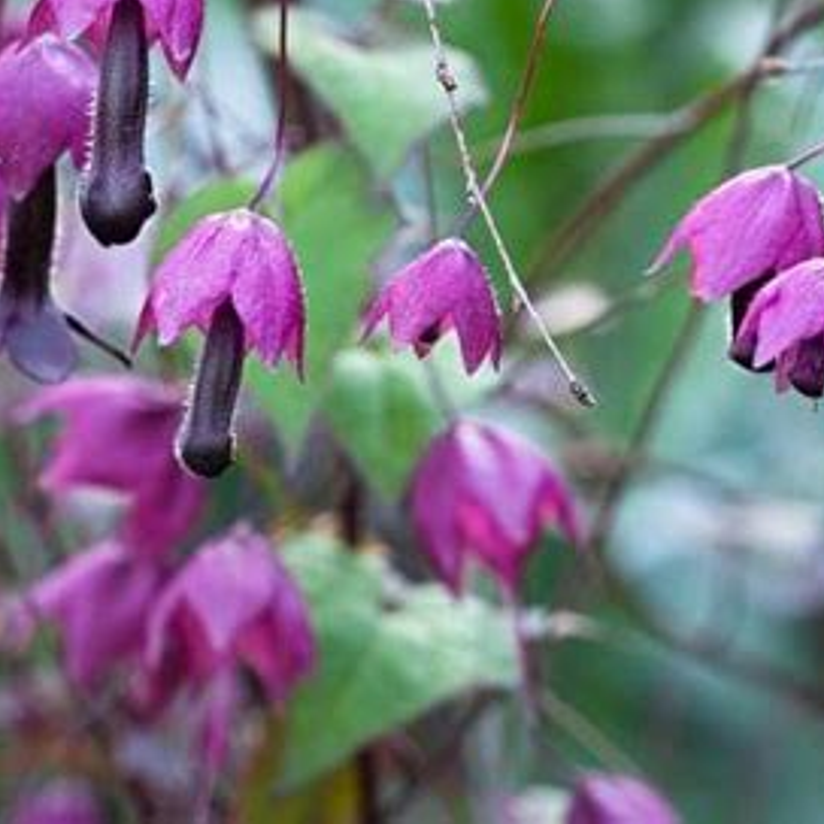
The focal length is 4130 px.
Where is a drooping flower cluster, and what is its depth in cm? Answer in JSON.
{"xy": [810, 292], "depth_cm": 75.1}
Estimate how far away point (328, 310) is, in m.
0.987
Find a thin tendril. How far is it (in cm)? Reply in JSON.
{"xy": [455, 113], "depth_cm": 77.7}
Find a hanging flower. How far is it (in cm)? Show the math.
Position in the image: (231, 319)
Endpoints: (204, 477), (243, 210)
Size in the image = sqrt((243 - 204)^2 + (477 - 210)^2) = 270 px
True size: about 5.1 cm
Distance = focal length * true size / size in the image = 4130 * 5.1 / 270 = 78.0 cm
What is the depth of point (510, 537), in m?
1.019
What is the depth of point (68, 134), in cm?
80.3
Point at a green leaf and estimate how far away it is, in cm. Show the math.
Position in the image: (328, 271)
Endpoints: (292, 449), (343, 149)
Size in the image = sqrt((343 - 292)^2 + (449 - 149)^2) = 304 px
True size: about 7.3 cm
Distance = focal length * true size / size in the image = 4130 * 7.3 / 304 = 99.2 cm
